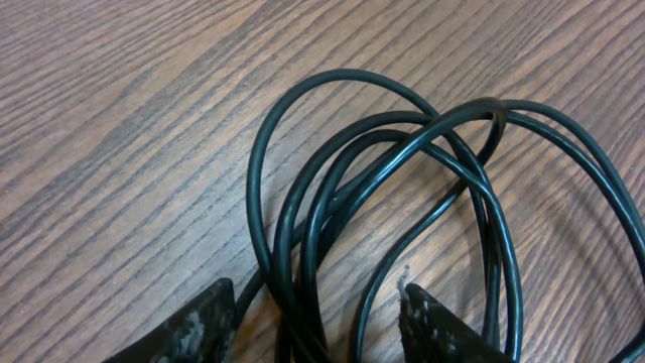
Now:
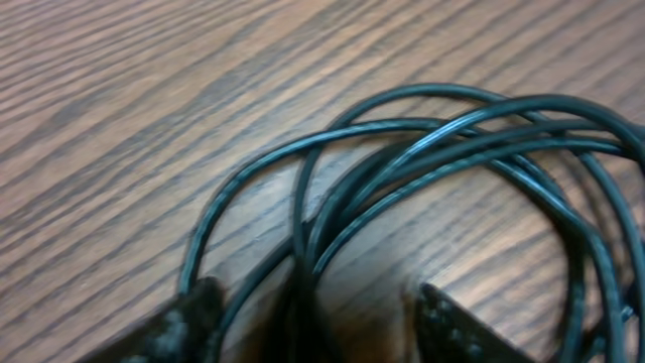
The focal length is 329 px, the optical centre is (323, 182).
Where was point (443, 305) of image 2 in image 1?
on the gripper
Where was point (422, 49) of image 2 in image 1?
[279, 81]
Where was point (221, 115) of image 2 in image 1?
[122, 156]
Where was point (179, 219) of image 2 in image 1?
[99, 243]
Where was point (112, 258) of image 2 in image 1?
[45, 285]
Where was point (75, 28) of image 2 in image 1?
out of view
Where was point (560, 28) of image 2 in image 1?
[381, 52]
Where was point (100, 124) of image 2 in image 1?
[15, 179]
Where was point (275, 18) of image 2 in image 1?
[158, 71]
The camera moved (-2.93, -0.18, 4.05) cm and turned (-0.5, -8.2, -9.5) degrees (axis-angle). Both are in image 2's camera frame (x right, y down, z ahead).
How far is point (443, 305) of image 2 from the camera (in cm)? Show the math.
Match in image 1: it moves with the camera, so can't triangulate
Depth ≈ 7.6 cm
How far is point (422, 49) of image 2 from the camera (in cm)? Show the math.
Match in image 1: (279, 81)
Lens distortion: small
With the camera's turn undone = (279, 81) rotated by (0.5, 8.2, 9.5) degrees = (343, 76)
Disparity in x = 343 - 422 = -79 px
Pixels from centre = 343 - 323 = 20 px
Depth = (focal length · move right - pixels from centre · move ahead) / disparity = (329 · (-2.93) - 20 · 4.05) / (-79) = (-963.97 - 81) / (-79) = -1044.97 / (-79) = 13.2 cm
